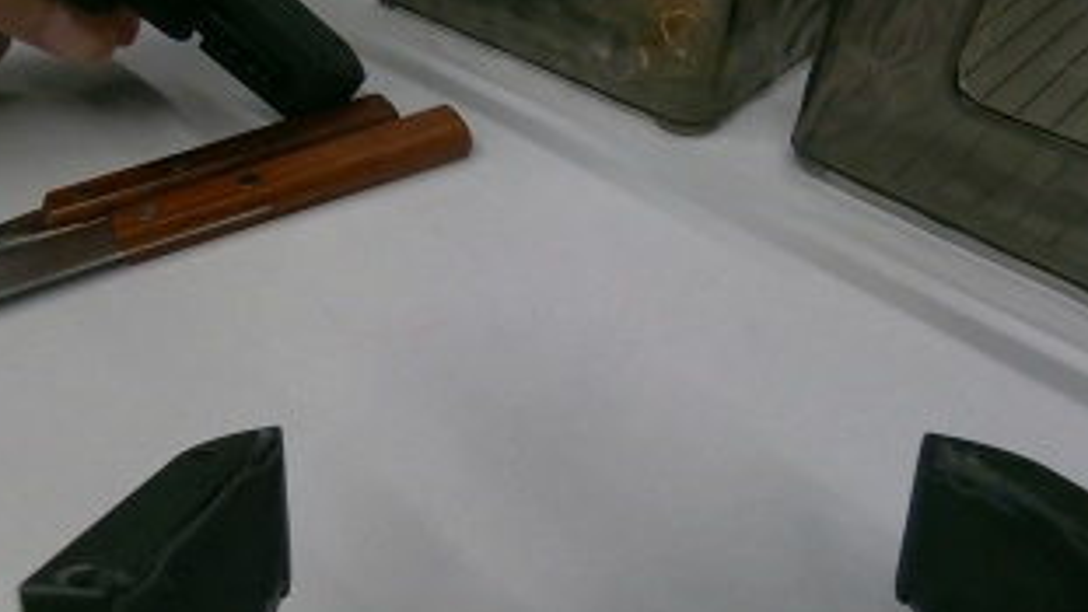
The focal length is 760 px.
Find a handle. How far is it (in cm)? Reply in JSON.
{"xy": [288, 183], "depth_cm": 20.1}
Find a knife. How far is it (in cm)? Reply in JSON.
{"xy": [148, 208], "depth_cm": 19.7}
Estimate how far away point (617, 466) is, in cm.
15.2
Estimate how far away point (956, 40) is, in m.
0.161
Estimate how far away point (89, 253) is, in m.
0.190
